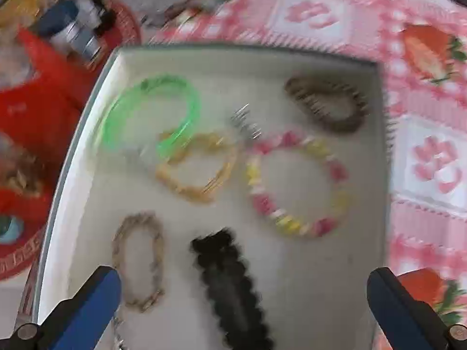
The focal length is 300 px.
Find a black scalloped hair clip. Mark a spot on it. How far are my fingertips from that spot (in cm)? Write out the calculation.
Where the fingertips would meet: pixel (242, 260), depth ≈ 13.1 cm
Black scalloped hair clip: pixel (225, 276), depth ≈ 17.2 cm
Ahead = object depth - fingertip depth = 17.2 - 13.1 = 4.1 cm
Right of the fingertips ≈ -1.1 cm
Down from the fingertips ≈ 2.1 cm
Distance = √(ahead² + right² + down²) = √(4.1² + (-1.1)² + 2.1²) = 4.7 cm
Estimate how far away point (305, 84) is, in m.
0.20
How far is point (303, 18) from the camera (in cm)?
24.6
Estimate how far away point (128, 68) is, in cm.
22.5
